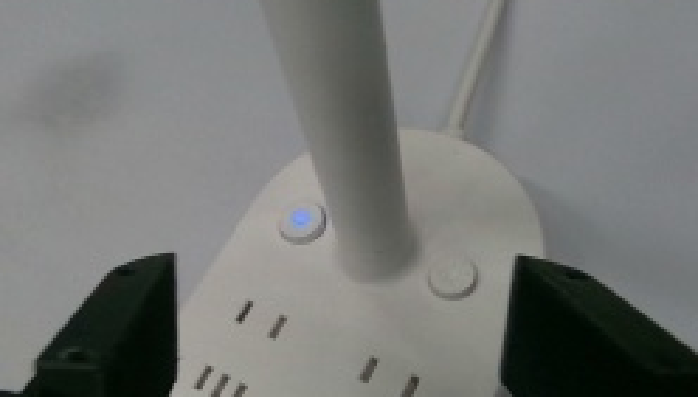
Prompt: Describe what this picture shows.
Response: A white device with an upright post, two round buttons, several narrow slots and a cable sits on a pale surface, with two dark gripper fingers at the lower edges of the view.

Prompt: The plain white button at (454, 277) — depth? I need it in cm. Format: JSON
Response: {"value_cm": 18.1}

Prompt: What is the direct line distance between the plain white button at (454, 277) and the surface at (465, 108)? I need it in cm. Format: JSON
Response: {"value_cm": 8.7}

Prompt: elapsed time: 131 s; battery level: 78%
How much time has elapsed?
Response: The elapsed time is 131 s.

Prompt: How much farther than the surface at (299, 97) is the surface at (417, 192) from the camera? I need it in cm. Format: JSON
Response: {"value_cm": 7.3}

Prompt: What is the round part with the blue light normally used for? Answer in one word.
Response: Pressing

